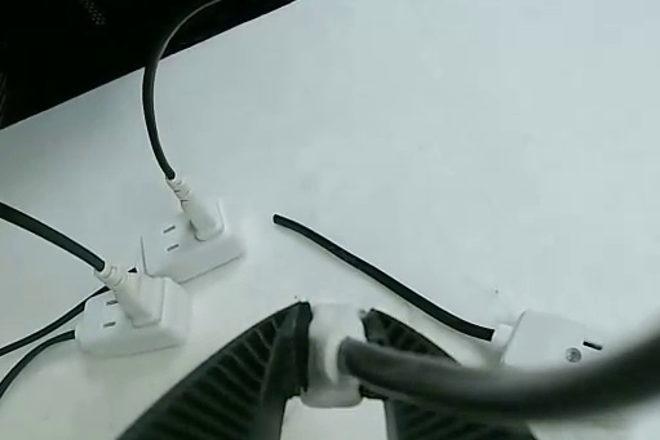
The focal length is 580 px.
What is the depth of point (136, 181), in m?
0.34
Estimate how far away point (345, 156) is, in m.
0.31
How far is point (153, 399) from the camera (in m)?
0.27
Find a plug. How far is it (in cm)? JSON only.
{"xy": [144, 311], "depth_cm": 26.2}
